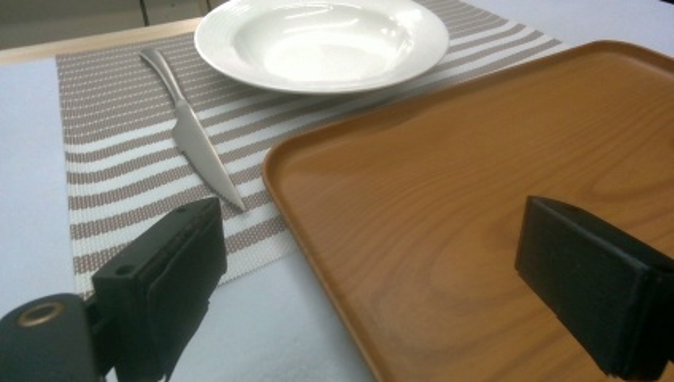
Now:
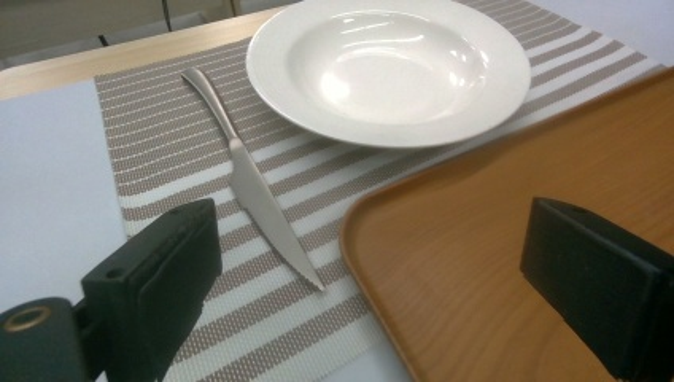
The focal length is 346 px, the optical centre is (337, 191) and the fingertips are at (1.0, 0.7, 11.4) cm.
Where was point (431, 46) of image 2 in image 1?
[364, 28]
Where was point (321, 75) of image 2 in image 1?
[266, 52]
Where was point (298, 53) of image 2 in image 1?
[244, 33]
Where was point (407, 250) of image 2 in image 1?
[327, 181]
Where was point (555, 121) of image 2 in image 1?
[474, 84]
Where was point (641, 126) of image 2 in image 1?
[550, 91]
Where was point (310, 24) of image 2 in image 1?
[257, 11]
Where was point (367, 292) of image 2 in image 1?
[286, 213]
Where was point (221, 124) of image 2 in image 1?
[170, 89]
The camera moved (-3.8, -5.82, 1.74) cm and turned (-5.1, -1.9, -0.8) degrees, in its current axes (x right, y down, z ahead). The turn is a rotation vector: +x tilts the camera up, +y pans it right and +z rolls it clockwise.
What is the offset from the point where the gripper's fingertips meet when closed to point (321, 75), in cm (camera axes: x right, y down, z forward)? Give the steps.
Same point in image 1: (266, 52)
Lens distortion: small
With the camera's turn undone = (266, 52) rotated by (5.1, 1.9, 0.8) degrees = (277, 15)
Shift in y = 15 - 75 = -60 px
Pixels from centre = 15 - 191 = -176 px
Depth = (focal length · move down - pixels from centre · move ahead) / shift = (346 · (-5.82) - (-176) · 1.74) / (-60) = (-2013.72 - (-306.24)) / (-60) = -1707.48 / (-60) = 28.5 cm
Right of the camera = (x - centre x) · depth / focal length = (321 - 337) · 28.5 / 346 = -1.3 cm
Down from the camera = (y - centre y) · depth / focal length = (75 - 191) · 28.5 / 346 = -9.6 cm
Offset = (right, down, depth) - fingertips = (-1.3, -9.6, 28.5) - (1.0, 0.7, 11.4) = (-2.3, -10.3, 17.1) cm
Between the fingers? no
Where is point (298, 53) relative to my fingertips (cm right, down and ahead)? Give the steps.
Same point in image 1: (244, 33)
Lens distortion: small
With the camera's turn undone = (244, 33) rotated by (5.1, 1.9, 0.8) degrees = (255, -6)
Shift in y = -6 - 53 = -59 px
Pixels from centre = -6 - 191 = -197 px
Depth = (focal length · move down - pixels from centre · move ahead) / shift = (346 · (-5.82) - (-197) · 1.74) / (-59) = (-2013.72 - (-342.78)) / (-59) = -1670.94 / (-59) = 28.3 cm
Right of the camera = (x - centre x) · depth / focal length = (298 - 337) · 28.3 / 346 = -3.2 cm
Down from the camera = (y - centre y) · depth / focal length = (53 - 191) · 28.3 / 346 = -11.3 cm
Offset = (right, down, depth) - fingertips = (-3.2, -11.3, 28.3) - (1.0, 0.7, 11.4) = (-4.2, -12.0, 16.9) cm
Between the fingers? no
